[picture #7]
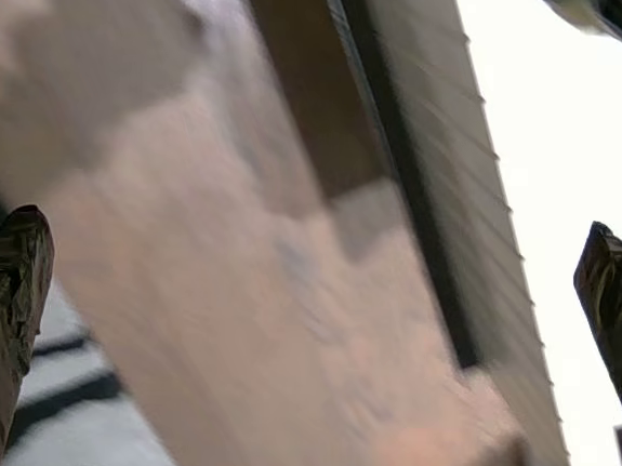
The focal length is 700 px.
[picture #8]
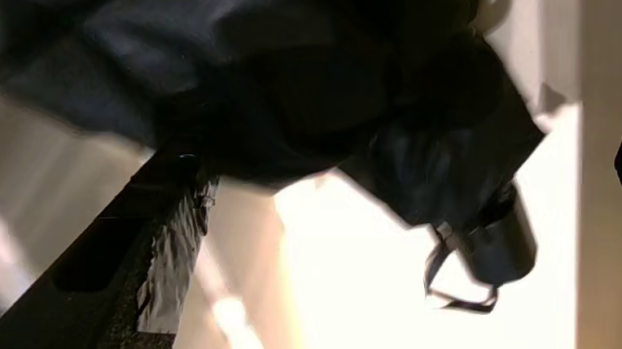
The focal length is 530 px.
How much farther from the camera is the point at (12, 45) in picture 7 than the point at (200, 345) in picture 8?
380 millimetres
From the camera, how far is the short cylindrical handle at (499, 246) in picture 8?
226 millimetres
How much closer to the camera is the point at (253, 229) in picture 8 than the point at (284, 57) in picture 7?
383 millimetres
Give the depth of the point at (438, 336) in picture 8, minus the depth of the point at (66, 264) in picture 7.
-362 millimetres
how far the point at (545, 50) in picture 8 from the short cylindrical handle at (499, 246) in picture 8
87 millimetres
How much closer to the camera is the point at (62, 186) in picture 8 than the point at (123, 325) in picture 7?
554 millimetres
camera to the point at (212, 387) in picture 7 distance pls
770 millimetres
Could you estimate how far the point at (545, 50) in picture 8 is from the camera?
212 millimetres
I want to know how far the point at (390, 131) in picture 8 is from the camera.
182 millimetres
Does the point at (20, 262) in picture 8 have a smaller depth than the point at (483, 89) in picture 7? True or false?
true
